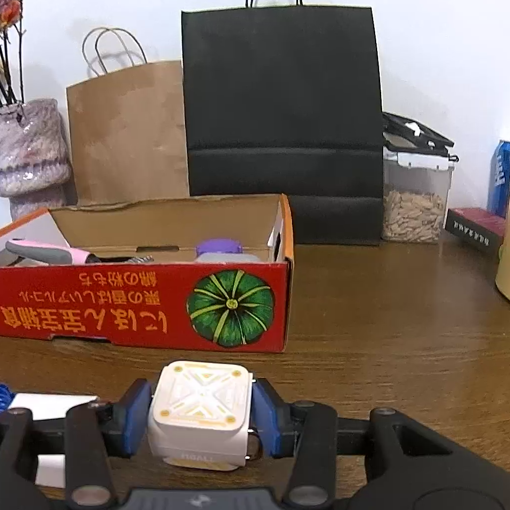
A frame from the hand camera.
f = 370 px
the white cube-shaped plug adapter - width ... 0.035 m
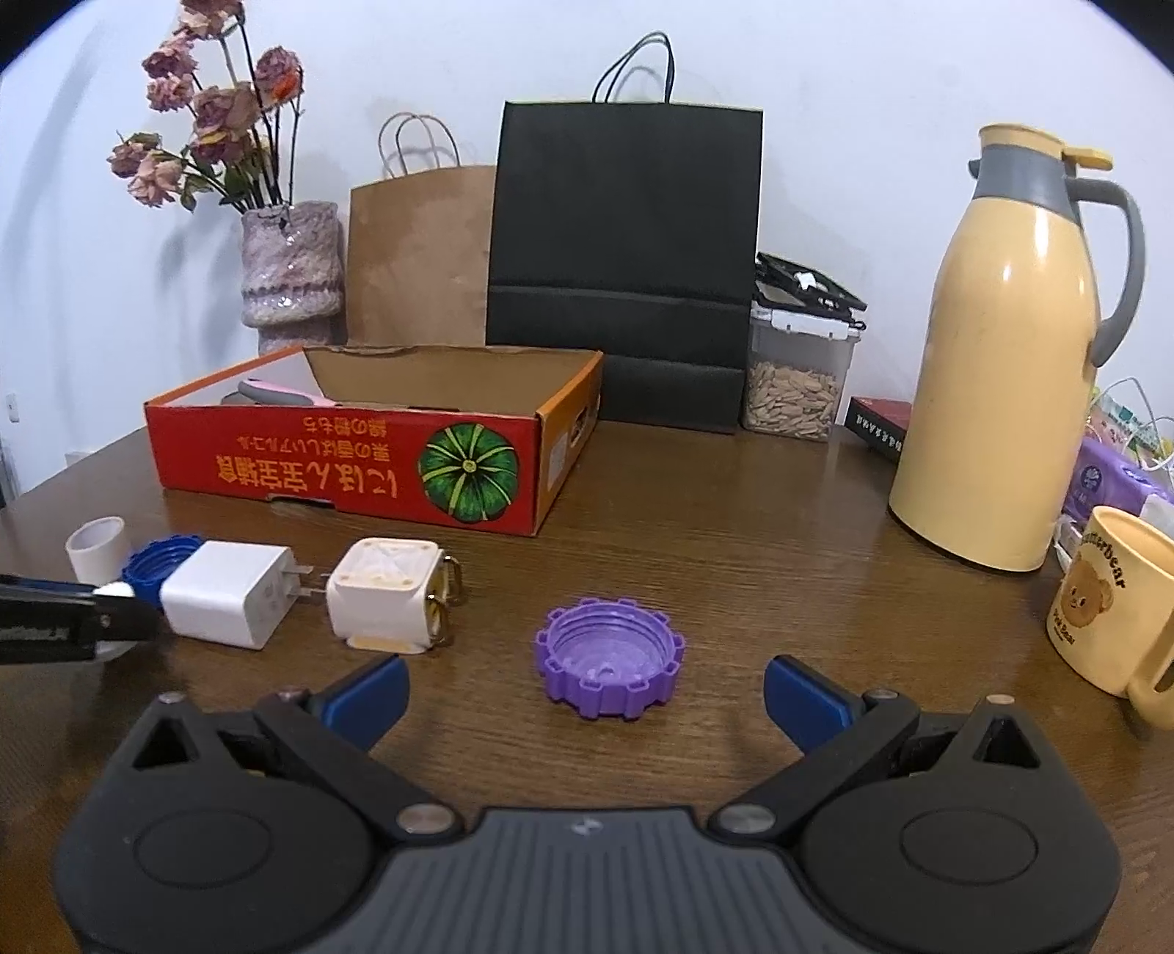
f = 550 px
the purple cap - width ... 0.053 m
